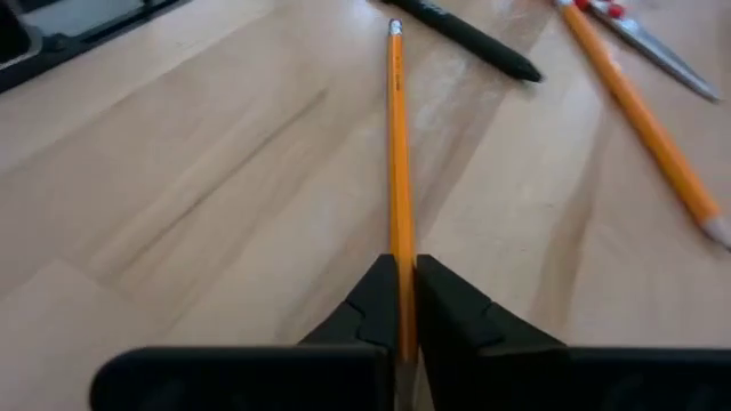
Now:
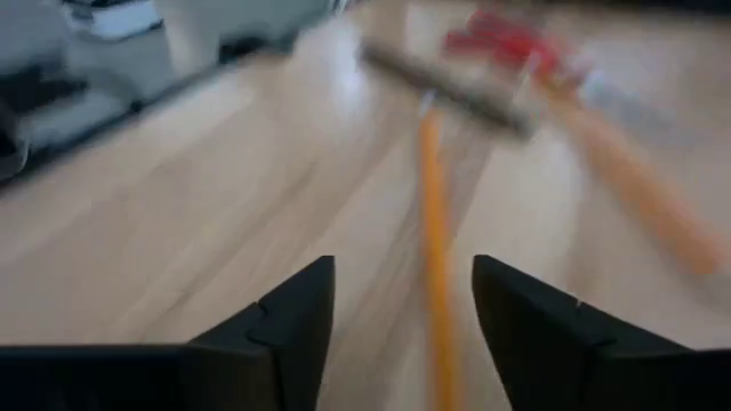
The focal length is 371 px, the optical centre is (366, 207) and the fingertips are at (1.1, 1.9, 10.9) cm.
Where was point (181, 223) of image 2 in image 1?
[187, 135]
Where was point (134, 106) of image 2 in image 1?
[144, 8]
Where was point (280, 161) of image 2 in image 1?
[288, 84]
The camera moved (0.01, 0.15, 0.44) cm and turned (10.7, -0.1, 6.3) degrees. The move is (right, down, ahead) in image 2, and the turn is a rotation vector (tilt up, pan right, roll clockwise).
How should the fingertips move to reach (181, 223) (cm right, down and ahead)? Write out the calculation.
Same point in image 1: (187, 135)
Lens distortion: small
With the camera's turn undone = (187, 135) rotated by (-10.7, 0.1, -6.3) degrees = (187, 225)
Parallax in x = 187 - 181 = 6 px, too small to triangulate
Depth: about 14.5 cm
Right of the camera = (x - centre x) * depth / focal length = (181 - 366) * 14.5 / 371 = -7.2 cm
Down from the camera = (y - centre y) * depth / focal length = (223 - 207) * 14.5 / 371 = 0.6 cm
From the fingertips = (right, down, depth) - fingertips = (-7.2, 0.6, 14.5) - (1.1, 1.9, 10.9) = (-8.3, -1.3, 3.6) cm
Would closing now pinch that exact spot? no
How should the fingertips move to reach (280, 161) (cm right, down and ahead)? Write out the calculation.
Same point in image 1: (288, 84)
Lens distortion: small
With the camera's turn undone = (288, 84) rotated by (-10.7, 0.1, -6.3) degrees = (283, 166)
Parallax in y = 166 - 161 = 5 px, too small to triangulate
Depth: about 17.5 cm
Right of the camera = (x - centre x) * depth / focal length = (280 - 366) * 17.5 / 371 = -4.1 cm
Down from the camera = (y - centre y) * depth / focal length = (161 - 207) * 17.5 / 371 = -2.2 cm
From the fingertips = (right, down, depth) - fingertips = (-4.1, -2.2, 17.5) - (1.1, 1.9, 10.9) = (-5.2, -4.1, 6.6) cm
Would closing now pinch that exact spot? no
